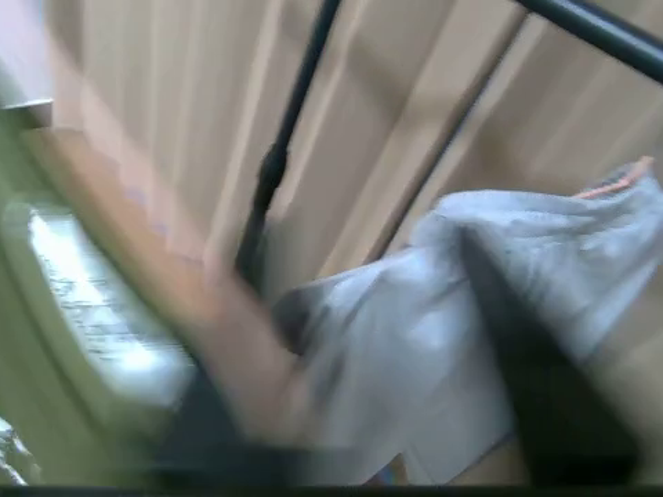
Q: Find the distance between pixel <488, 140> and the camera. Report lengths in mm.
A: roughly 582 mm
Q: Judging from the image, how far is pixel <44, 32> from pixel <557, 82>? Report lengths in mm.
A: roughly 1168 mm
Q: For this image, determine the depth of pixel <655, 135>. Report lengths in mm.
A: roughly 466 mm
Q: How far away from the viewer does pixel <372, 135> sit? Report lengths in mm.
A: roughly 657 mm
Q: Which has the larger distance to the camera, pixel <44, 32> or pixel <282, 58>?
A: pixel <44, 32>
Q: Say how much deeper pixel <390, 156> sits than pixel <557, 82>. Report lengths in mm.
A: roughly 179 mm
